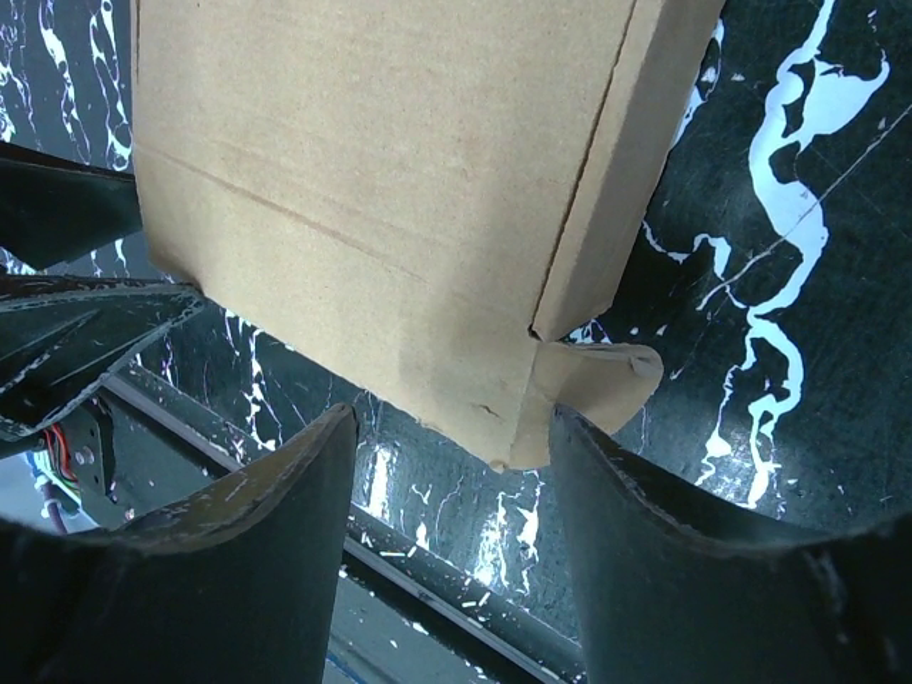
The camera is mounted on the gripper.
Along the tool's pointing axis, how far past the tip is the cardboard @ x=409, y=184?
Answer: 46 millimeters
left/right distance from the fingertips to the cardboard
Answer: left: 12 millimeters
